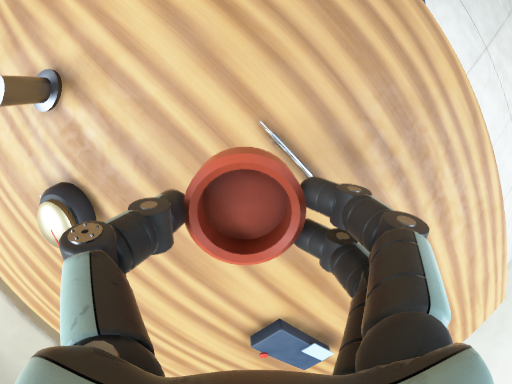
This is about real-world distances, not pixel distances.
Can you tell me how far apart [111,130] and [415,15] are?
0.436 metres

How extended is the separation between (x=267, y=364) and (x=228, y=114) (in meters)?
0.485

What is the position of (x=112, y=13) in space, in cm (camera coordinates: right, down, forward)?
(-17.8, -22.1, 20.0)

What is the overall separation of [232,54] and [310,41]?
0.091 metres

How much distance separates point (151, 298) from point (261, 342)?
19.6 cm

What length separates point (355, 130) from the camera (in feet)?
0.883

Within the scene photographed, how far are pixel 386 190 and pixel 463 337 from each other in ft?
2.672

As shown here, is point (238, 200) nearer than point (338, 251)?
No

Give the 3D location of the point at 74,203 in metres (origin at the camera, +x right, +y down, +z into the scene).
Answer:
(-0.237, 0.015, 0.250)

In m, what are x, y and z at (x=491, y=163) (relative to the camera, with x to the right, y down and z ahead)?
(0.449, -0.054, 0.296)

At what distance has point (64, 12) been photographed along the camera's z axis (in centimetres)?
18.6

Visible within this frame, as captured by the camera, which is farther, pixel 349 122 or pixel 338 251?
pixel 349 122

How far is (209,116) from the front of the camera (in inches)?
10.05

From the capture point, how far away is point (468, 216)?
329 mm

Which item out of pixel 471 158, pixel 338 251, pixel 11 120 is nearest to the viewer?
pixel 338 251

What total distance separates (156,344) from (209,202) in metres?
0.407

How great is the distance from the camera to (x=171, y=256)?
312mm

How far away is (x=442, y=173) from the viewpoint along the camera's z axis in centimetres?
29.6

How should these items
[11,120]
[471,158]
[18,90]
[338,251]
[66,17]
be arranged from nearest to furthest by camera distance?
[338,251]
[18,90]
[66,17]
[11,120]
[471,158]

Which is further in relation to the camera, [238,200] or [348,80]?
[348,80]

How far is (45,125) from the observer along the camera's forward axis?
23.7 cm

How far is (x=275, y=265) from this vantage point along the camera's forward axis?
0.326m

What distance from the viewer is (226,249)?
0.155 metres
